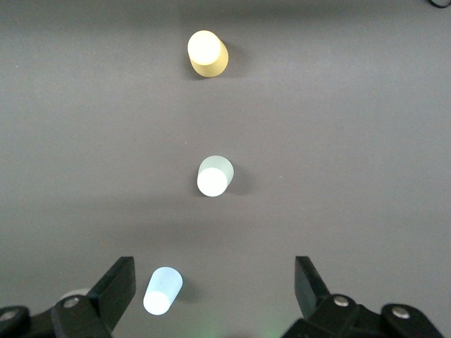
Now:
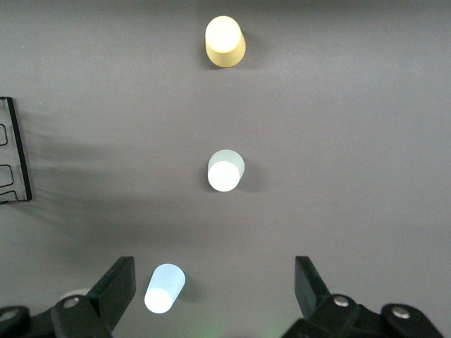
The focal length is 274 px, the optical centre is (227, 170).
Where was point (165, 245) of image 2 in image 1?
[161, 249]
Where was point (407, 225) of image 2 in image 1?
[393, 221]
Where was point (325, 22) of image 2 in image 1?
[303, 30]
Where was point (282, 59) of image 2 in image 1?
[264, 67]
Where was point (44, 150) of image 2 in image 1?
[41, 163]
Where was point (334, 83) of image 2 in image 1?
[315, 87]
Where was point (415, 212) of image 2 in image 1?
[400, 208]
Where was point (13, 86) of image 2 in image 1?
[8, 103]
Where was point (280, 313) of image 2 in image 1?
[275, 310]
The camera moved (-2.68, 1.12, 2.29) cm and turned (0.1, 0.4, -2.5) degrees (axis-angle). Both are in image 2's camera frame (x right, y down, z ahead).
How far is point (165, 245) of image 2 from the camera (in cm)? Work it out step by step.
Same point in image 1: (161, 249)
Lens distortion: small
With the camera's turn undone = (161, 249) rotated by (-0.1, -0.4, 2.5) degrees = (156, 247)
Disparity in x = 156 - 165 = -9 px, too small to triangulate
Depth ~ 61.6 cm
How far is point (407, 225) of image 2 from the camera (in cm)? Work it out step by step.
Same point in image 1: (393, 221)
Lens distortion: small
With the camera's turn undone = (393, 221) rotated by (-0.1, -0.4, 2.5) degrees = (388, 228)
Disparity in x = 388 - 407 = -19 px
Pixels from centre = 388 - 227 = 161 px
Depth = (focal length * move right - pixels from centre * move ahead) / disparity = (274 * (-2.68) - 161 * 2.29) / (-19) = (-734.32 - 368.69) / (-19) = -1103.01 / (-19) = 58.1 cm
